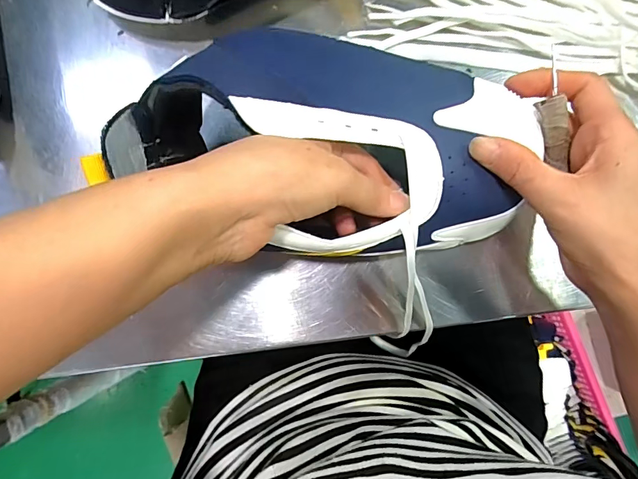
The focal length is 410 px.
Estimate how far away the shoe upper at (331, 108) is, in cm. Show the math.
Edges: (118, 111), (515, 215)
True size ≈ 23.6 cm
Size in pixels = √((515 - 118)² + (215 - 111)²) = 410 px
Distance from the camera = focal length × true size / size in pixels = 410 × 23.6 / 410 = 23.6 cm
